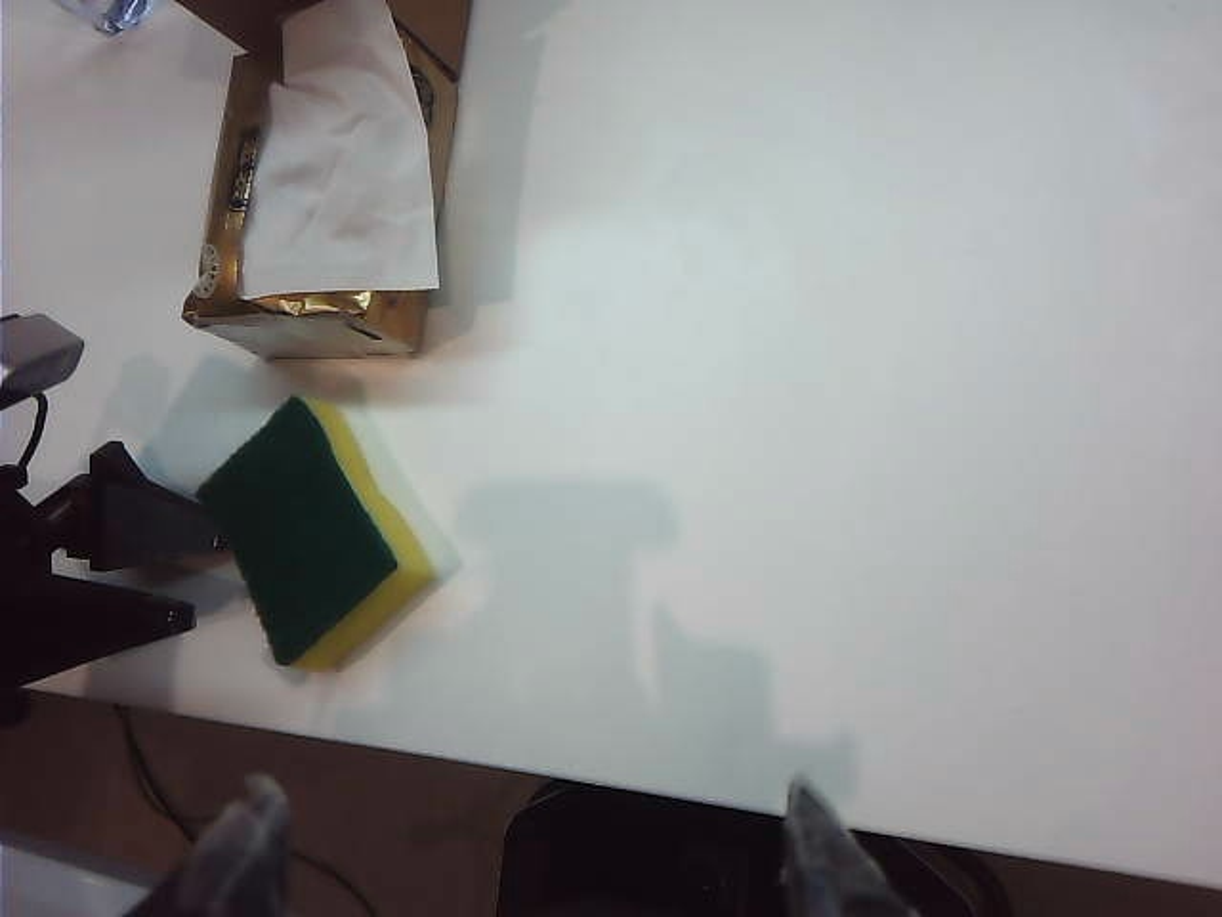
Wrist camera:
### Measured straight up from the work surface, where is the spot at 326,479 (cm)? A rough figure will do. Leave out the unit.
3

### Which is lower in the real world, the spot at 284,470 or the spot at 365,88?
spot at 284,470

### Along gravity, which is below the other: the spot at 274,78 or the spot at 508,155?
spot at 508,155

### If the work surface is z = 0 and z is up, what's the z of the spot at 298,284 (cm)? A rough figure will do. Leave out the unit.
6

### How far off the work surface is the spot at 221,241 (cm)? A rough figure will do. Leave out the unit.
6

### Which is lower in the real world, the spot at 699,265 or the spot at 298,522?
spot at 699,265

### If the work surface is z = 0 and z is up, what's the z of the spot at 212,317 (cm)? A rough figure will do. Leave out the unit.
5

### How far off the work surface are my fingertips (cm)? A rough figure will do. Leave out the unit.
23

